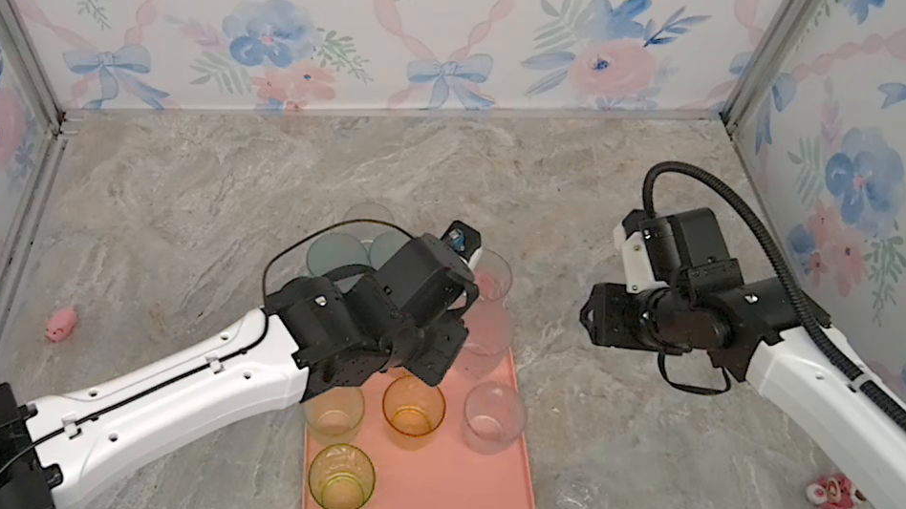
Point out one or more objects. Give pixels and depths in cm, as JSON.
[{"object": "green glass cup", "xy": [342, 478], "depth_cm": 84.6}, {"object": "small clear glass", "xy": [584, 504], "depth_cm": 82.4}, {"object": "pink toy pig", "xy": [58, 327], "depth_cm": 95.6}]
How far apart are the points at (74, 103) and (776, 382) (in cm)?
113.8
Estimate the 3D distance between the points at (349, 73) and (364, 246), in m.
0.404
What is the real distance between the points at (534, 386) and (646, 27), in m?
0.615
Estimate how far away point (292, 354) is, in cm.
50.4
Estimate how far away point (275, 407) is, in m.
0.513
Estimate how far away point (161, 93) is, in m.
1.258
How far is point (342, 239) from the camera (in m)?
0.939
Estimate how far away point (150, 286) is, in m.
1.027
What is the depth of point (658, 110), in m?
1.291
